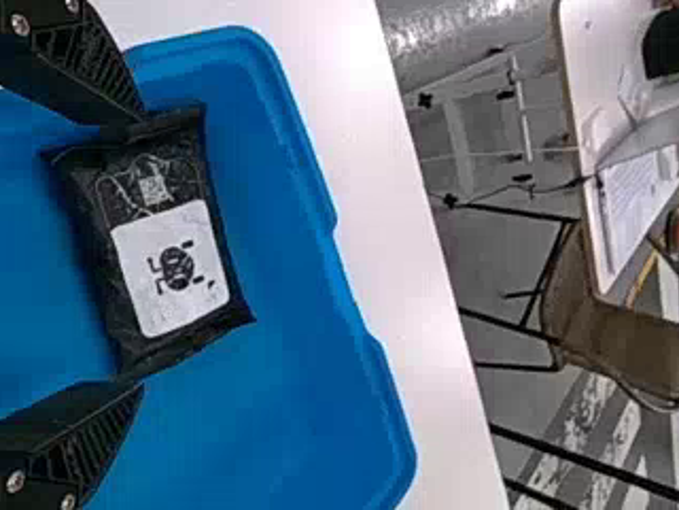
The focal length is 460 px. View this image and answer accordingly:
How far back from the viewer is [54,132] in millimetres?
204

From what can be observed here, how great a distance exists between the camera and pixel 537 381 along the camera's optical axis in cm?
250.9

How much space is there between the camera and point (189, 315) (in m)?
0.259

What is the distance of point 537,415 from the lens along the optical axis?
252.8cm

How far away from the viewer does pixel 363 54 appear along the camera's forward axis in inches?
15.24

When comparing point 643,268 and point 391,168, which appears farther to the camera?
point 643,268

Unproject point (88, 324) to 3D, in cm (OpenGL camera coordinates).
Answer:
(-13.7, -3.8, -24.2)

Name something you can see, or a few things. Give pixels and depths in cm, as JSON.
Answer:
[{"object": "packet", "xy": [170, 266], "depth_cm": 24.8}]

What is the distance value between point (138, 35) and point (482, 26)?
2010 millimetres

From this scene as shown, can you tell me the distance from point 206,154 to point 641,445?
15.763 ft

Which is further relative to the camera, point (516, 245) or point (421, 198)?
point (516, 245)

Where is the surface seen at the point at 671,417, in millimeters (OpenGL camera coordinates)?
(3266, -1604, -4694)

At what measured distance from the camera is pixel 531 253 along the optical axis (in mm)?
2356

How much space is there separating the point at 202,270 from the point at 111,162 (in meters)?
0.077

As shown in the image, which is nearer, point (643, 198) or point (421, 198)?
point (421, 198)

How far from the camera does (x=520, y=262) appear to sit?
2.287 m

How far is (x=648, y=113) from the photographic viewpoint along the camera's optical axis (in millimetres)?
1124

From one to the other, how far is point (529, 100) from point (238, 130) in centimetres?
219.8
